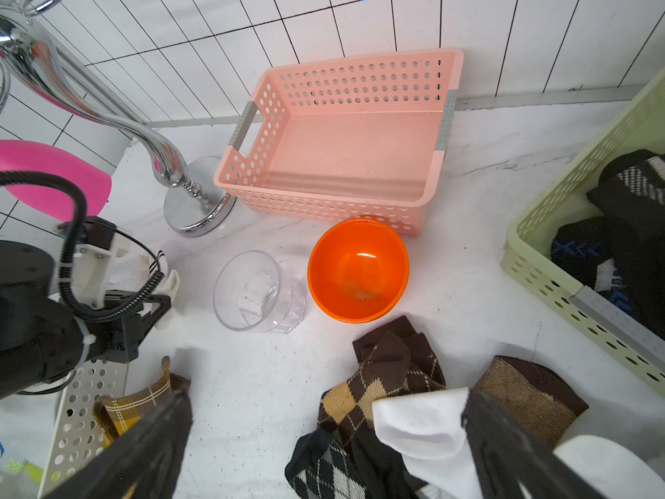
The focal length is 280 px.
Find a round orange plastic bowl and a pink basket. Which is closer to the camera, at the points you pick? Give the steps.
Round orange plastic bowl: at (358, 267), depth ~ 34.2 cm
Pink basket: at (347, 153), depth ~ 43.7 cm
Comparison: 34.2 < 43.7
Closer to the camera: round orange plastic bowl
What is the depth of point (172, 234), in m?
0.507
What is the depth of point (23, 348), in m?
0.224
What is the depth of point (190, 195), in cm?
48.4
